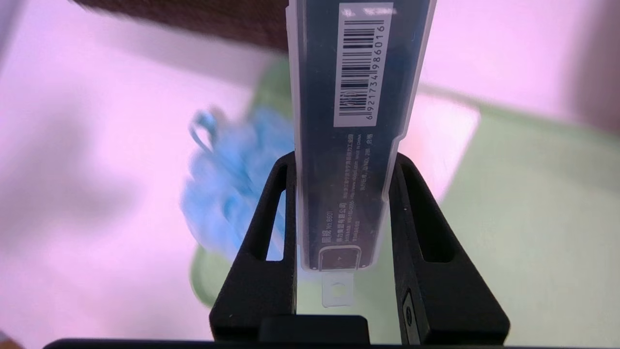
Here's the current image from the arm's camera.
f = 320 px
the spot at x=404, y=269 camera distance: 82 mm
farther from camera (the spot at x=187, y=144 vs the spot at x=447, y=149): the spot at x=187, y=144
3D dist the spot at x=404, y=269 to the spot at x=541, y=196: 238 mm
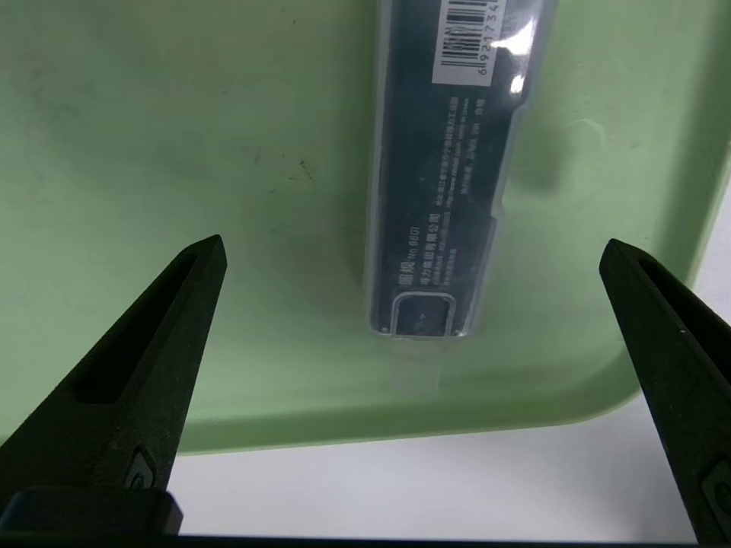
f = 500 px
the spot at x=44, y=359 camera distance: 190 mm
farther from camera (the spot at x=310, y=145 vs the spot at x=625, y=509): the spot at x=625, y=509
3D dist the spot at x=310, y=145 to the spot at x=44, y=359: 140 mm
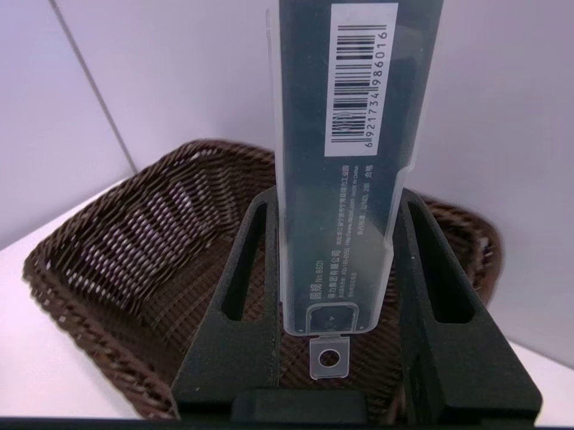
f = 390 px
the spot at x=133, y=364 camera distance: 205 mm
farther from camera (the spot at x=226, y=82 vs the spot at x=206, y=135): the spot at x=206, y=135
3D dist the spot at x=226, y=82 to the spot at x=206, y=135: 86 mm
